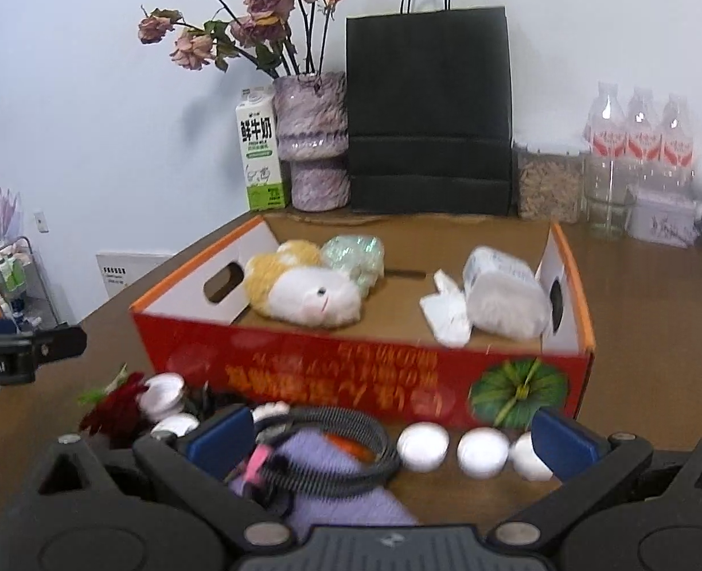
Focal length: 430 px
> Tell me the distance from the camera to the spot at 152,151. Answer in cm.
Around 97.7 centimetres.
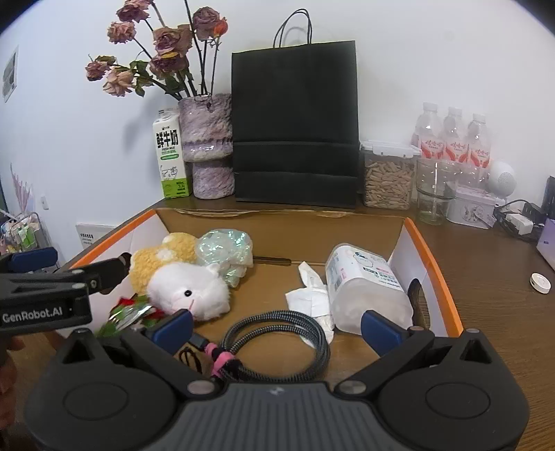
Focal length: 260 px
> Tell me the distance from the camera to the spot at 460,231. Answer in cm.
Around 38.4 centimetres.
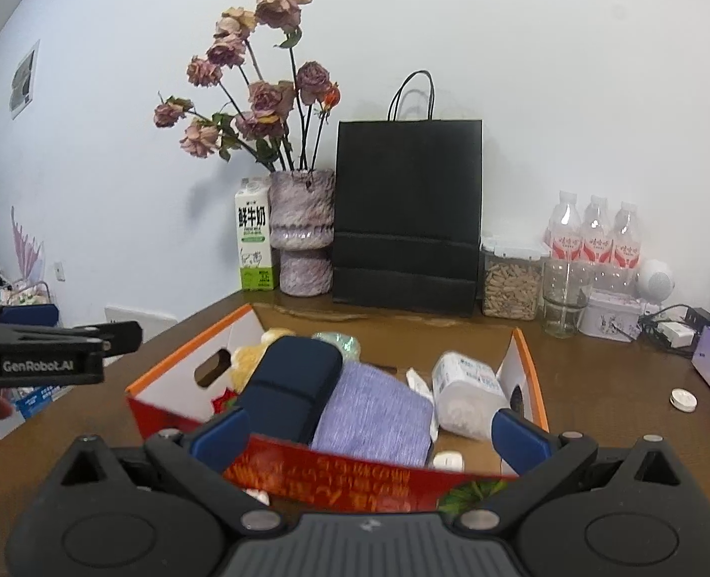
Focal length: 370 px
> Tell me the distance from the camera to the spot at 417,189. Answer in cm.
Around 58.9 centimetres.
